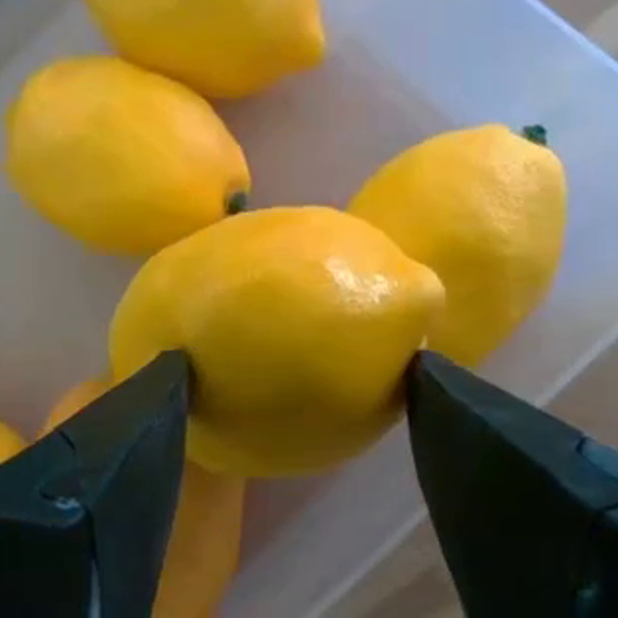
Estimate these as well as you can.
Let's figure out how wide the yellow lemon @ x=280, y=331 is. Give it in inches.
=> 2.0 inches.
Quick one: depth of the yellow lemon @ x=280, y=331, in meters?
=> 0.103 meters.
